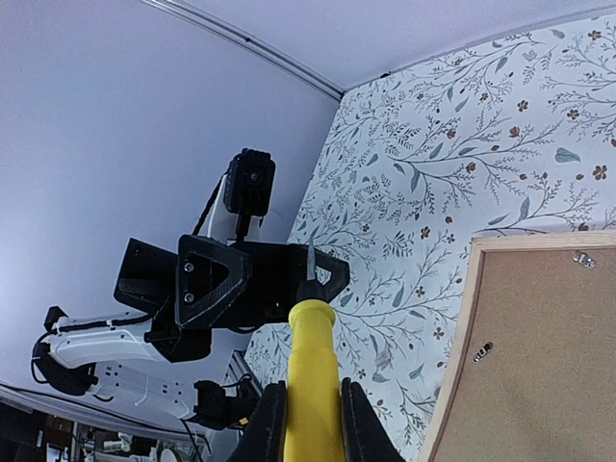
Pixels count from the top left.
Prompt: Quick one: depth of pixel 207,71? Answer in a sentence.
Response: The z-distance from the camera to pixel 207,71 is 69.0 centimeters.

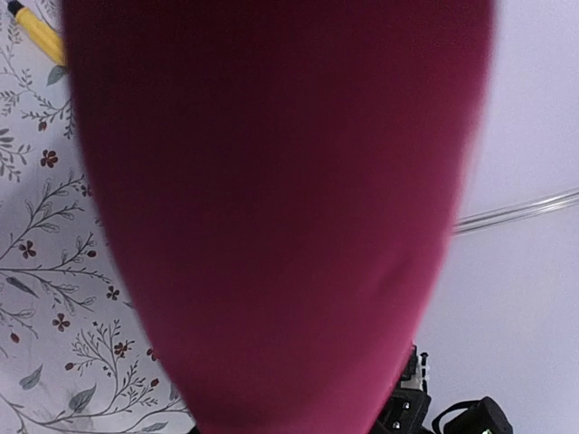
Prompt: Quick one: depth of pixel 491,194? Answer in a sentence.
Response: The z-distance from the camera to pixel 491,194 is 63.9 centimeters.

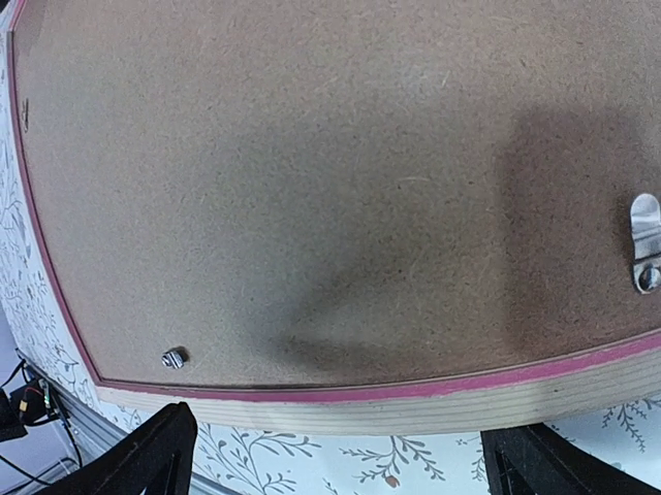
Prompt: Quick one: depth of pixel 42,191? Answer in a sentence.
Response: The z-distance from the camera to pixel 42,191 is 17.8 centimeters.

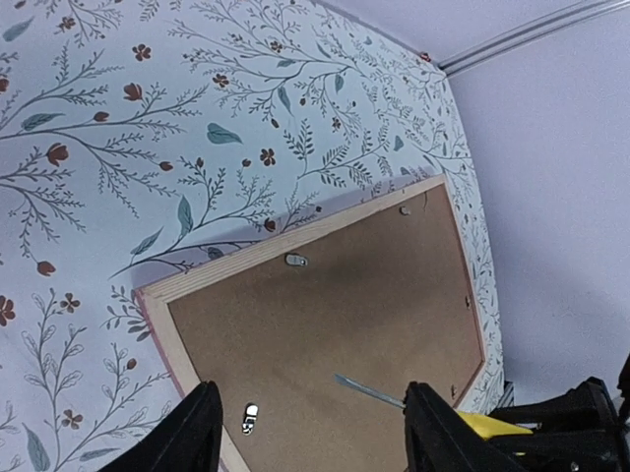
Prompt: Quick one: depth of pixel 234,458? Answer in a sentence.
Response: The z-distance from the camera to pixel 234,458 is 19.7 centimeters.

